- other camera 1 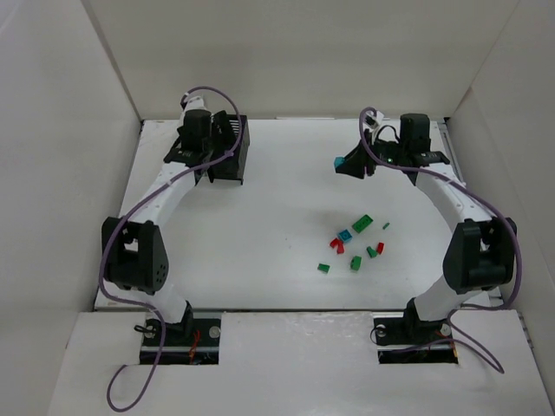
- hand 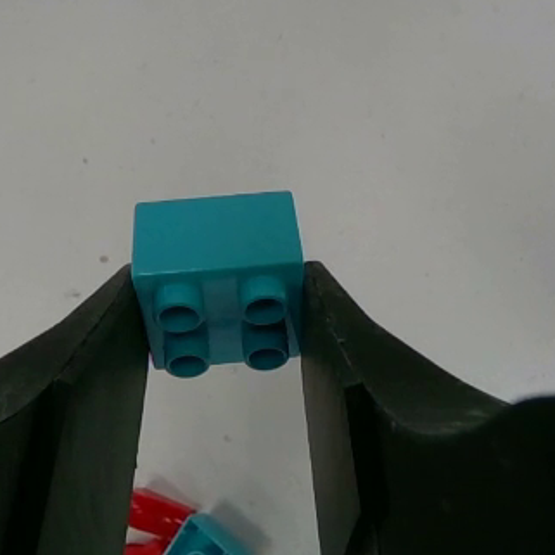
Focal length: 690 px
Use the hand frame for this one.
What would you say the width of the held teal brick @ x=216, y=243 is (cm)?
3.1 centimetres wide.
